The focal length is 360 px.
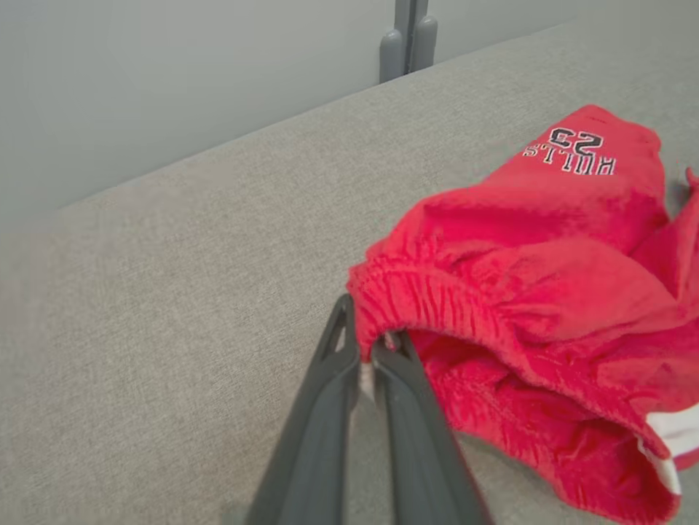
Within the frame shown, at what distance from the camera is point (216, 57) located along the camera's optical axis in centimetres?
48.8

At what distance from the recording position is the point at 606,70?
319 millimetres

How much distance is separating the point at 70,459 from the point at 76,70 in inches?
17.31

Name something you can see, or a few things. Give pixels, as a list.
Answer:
- waistband (424, 303)

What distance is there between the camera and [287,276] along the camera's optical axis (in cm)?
24.5

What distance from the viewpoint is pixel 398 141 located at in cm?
29.6

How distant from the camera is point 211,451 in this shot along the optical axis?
20.3 cm

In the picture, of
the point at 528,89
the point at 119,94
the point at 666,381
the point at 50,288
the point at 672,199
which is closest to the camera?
the point at 666,381

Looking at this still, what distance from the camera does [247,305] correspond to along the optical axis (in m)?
0.239

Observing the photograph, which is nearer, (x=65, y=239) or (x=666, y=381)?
(x=666, y=381)

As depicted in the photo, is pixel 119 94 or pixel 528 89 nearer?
pixel 528 89

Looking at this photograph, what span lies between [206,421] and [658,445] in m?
0.223

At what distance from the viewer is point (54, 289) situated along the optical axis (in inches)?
10.57

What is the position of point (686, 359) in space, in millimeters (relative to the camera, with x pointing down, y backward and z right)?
(49, -166, 168)

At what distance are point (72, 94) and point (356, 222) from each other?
17.27 inches

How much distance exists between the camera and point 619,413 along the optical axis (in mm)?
143

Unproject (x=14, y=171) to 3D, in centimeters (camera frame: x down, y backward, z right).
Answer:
(-12.4, -49.7, -45.8)

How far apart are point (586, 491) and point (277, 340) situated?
0.581ft
